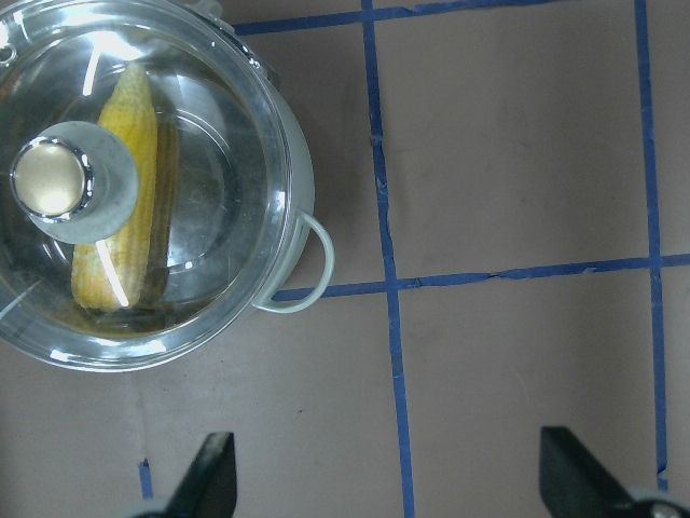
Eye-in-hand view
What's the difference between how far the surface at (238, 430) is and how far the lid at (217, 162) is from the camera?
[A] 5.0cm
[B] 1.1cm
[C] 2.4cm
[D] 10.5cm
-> D
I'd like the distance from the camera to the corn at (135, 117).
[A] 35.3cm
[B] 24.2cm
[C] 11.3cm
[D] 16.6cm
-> A
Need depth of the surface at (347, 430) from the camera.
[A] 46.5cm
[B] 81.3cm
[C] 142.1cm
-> A
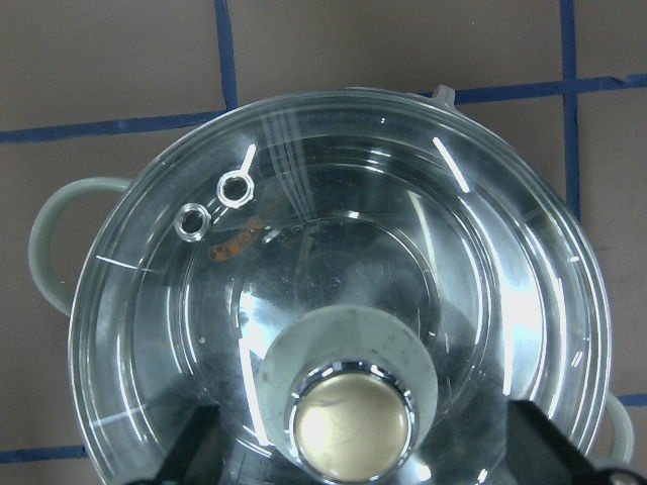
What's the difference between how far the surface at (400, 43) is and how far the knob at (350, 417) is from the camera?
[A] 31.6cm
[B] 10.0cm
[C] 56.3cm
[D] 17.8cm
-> D
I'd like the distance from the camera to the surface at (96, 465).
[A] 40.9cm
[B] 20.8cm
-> B
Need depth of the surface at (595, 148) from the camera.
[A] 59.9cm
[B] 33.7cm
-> B
